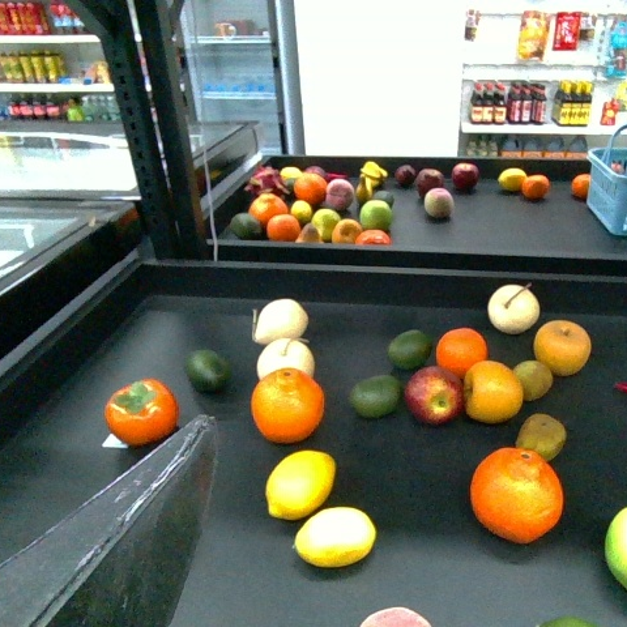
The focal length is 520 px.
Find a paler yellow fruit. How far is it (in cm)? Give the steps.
Position in the image: (335, 536)
Edge pixels: (294, 538), (375, 538)
Size in the image = 375 - 294 = 81 px
True size ≈ 8.7 cm
Distance = focal length · true size / size in the image = 520 · 8.7 / 81 = 55.9 cm
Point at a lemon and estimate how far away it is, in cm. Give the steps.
Position in the image: (301, 483)
Edge pixels: (265, 485), (333, 485)
Size in the image = 333 - 265 = 68 px
True size ≈ 8.0 cm
Distance = focal length · true size / size in the image = 520 · 8.0 / 68 = 61.2 cm
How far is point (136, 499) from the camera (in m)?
0.075
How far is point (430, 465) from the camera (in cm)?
65.7
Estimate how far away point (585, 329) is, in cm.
91.9
